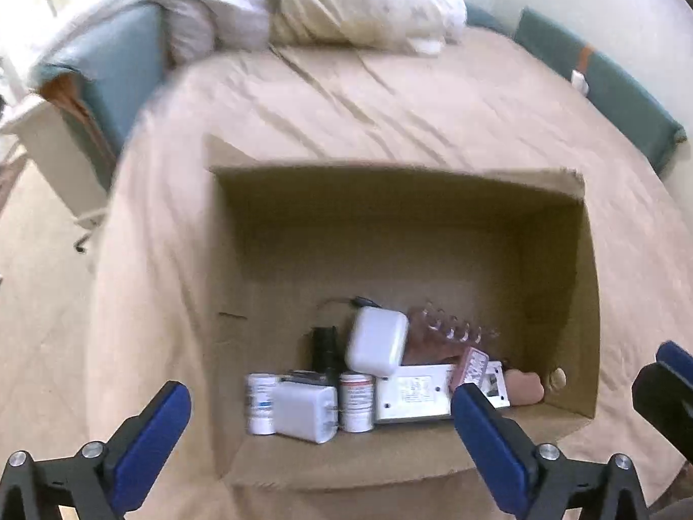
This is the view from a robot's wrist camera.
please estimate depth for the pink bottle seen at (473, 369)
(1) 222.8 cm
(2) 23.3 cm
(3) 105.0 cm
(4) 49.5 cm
2
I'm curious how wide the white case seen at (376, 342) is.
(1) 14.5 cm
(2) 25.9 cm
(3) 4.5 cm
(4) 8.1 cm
3
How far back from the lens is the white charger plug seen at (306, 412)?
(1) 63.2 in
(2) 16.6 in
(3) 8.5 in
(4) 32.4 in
3
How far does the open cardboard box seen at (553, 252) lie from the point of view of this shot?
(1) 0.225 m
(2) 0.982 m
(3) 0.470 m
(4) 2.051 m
1
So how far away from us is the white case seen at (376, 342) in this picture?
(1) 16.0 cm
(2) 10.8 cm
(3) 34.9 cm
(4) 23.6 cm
4
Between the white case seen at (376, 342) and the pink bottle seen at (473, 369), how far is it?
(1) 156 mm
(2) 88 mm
2
